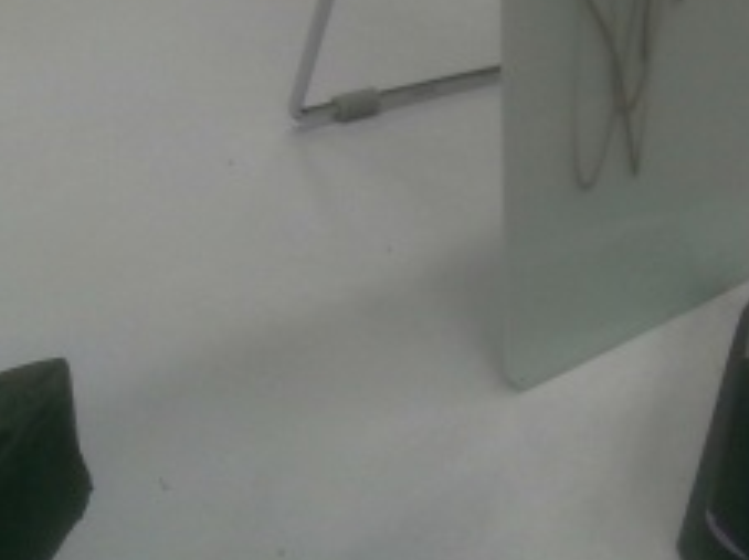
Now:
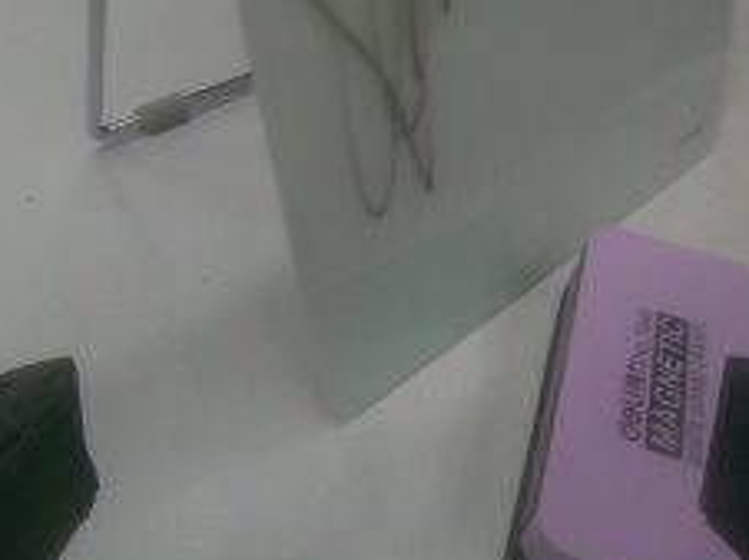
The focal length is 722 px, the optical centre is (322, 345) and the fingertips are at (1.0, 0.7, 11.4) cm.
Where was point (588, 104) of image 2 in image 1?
out of view
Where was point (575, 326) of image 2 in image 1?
out of view
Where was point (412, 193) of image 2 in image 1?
[619, 172]
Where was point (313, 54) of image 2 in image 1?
[557, 18]
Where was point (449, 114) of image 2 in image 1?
[665, 101]
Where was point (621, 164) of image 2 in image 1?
out of view
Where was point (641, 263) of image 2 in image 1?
out of view
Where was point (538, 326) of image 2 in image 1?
[717, 334]
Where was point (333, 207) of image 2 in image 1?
[548, 172]
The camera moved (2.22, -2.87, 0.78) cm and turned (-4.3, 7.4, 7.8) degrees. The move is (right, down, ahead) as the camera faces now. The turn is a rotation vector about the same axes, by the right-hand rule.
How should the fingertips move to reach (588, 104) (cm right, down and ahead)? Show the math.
In image 1: out of view, so can't triangulate
Depth by eye ≈ 22.1 cm
Right of the camera = (x - centre x) · depth / focal length = (588 - 322) · 22.1 / 722 = 8.1 cm
Down from the camera = (y - centre y) · depth / focal length = (104 - 345) · 22.1 / 722 = -7.4 cm
From the fingertips = (right, down, depth) - fingertips = (8.1, -7.4, 22.1) - (1.0, 0.7, 11.4) = (7.1, -8.1, 10.7) cm
If I closed now, would that point be between the fingertips? no
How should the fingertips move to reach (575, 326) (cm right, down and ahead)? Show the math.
In image 1: out of view, so can't triangulate
Depth by eye ≈ 18.8 cm
Right of the camera = (x - centre x) · depth / focal length = (575 - 322) · 18.8 / 722 = 6.6 cm
Down from the camera = (y - centre y) · depth / focal length = (326 - 345) · 18.8 / 722 = -0.5 cm
From the fingertips = (right, down, depth) - fingertips = (6.6, -0.5, 18.8) - (1.0, 0.7, 11.4) = (5.6, -1.2, 7.4) cm
If I closed now, would that point be between the fingertips? no
